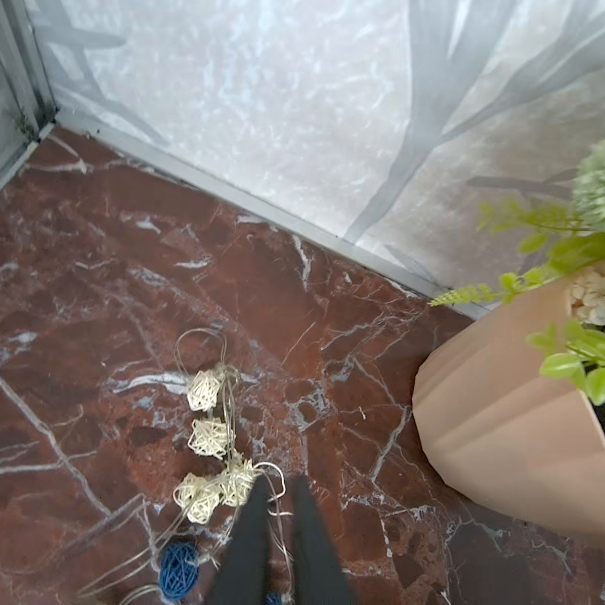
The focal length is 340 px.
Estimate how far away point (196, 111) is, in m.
0.351
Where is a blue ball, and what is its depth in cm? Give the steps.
Location: (179, 563)
Edges: (160, 568), (199, 573)
Apparent size = √((199 - 160)² + (573 - 568)²) = 39 px
Physical size ≈ 2.7 cm
Distance = focal length × physical size / apparent size = 340 × 2.7 / 39 = 23.5 cm
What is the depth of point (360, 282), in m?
0.404
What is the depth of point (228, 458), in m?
0.287
